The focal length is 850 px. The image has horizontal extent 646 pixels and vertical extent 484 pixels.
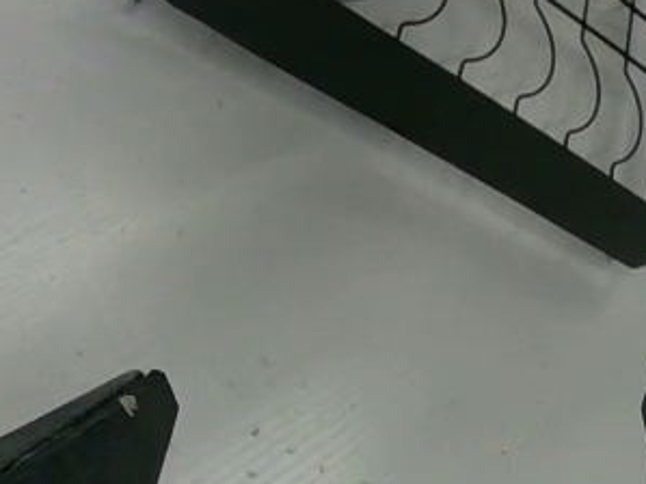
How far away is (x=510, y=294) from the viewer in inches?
15.98

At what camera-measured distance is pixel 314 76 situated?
351mm

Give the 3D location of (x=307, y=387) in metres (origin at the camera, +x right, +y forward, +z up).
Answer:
(-0.006, 0.341, -0.059)

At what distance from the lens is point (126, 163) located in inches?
13.06

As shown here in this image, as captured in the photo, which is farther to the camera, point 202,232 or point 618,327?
point 618,327

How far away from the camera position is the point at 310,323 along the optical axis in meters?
0.349

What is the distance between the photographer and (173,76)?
35.2cm

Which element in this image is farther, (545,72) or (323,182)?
(545,72)

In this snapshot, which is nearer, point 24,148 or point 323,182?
point 24,148

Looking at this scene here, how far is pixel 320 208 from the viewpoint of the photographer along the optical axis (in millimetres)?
368

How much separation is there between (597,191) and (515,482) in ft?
0.457

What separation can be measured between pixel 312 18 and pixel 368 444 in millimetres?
169

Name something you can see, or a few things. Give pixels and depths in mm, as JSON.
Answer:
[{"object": "rack", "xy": [454, 111], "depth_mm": 345}]

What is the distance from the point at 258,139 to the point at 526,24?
0.555 feet

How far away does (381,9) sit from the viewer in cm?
39.5

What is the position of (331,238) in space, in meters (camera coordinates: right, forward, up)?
(0.004, 0.366, 0.001)

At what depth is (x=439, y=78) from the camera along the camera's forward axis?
328mm

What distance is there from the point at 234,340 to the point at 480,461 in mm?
127
